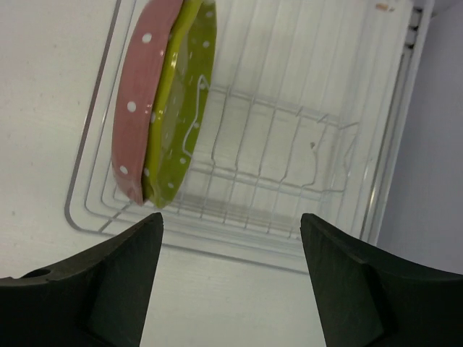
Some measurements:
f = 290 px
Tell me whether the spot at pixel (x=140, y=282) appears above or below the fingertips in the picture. below
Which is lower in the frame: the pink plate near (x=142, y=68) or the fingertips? the fingertips
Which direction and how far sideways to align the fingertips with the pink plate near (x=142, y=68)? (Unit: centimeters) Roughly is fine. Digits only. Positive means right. -6
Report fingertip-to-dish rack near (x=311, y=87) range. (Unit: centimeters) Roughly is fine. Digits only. 32
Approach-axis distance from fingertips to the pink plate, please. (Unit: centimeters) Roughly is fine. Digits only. 9
